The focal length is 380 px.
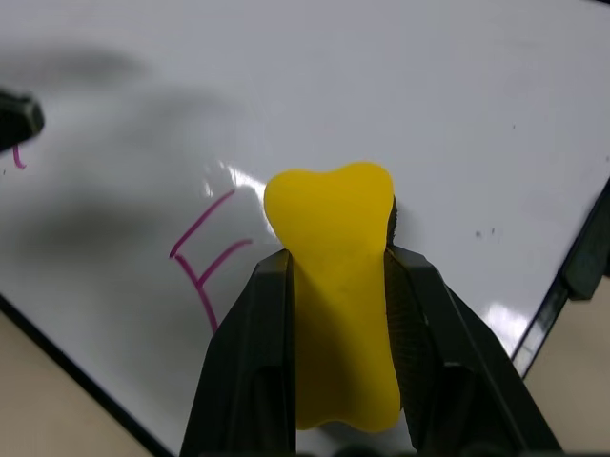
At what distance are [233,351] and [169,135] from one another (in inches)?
4.28

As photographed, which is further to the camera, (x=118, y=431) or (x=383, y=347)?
(x=118, y=431)

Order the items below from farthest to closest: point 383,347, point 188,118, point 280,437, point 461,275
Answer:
1. point 188,118
2. point 461,275
3. point 383,347
4. point 280,437

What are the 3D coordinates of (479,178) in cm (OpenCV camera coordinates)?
(5.8, -1.6, 12.1)

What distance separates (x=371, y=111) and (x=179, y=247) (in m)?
0.084

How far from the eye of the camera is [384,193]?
10.0 cm

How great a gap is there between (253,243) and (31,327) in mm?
90

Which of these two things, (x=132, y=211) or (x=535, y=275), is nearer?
(x=535, y=275)

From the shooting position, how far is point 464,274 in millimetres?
114

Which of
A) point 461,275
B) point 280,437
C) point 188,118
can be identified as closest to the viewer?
point 280,437

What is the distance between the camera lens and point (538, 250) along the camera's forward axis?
11.2 cm

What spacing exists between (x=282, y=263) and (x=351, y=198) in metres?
0.026

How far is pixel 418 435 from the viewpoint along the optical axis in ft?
0.237

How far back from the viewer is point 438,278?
7.7 cm

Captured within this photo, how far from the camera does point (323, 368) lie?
0.092 m

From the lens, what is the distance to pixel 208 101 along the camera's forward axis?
0.487 feet

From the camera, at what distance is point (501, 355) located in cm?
6.4

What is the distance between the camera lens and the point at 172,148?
14.6 centimetres

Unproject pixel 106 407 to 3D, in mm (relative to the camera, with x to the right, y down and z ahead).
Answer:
(-66, 61, 126)

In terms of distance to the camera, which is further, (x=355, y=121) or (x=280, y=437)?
(x=355, y=121)

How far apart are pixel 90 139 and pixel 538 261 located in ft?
0.558

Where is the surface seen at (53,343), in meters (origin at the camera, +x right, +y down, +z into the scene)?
(-0.090, 0.042, 0.136)

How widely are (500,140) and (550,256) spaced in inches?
1.58
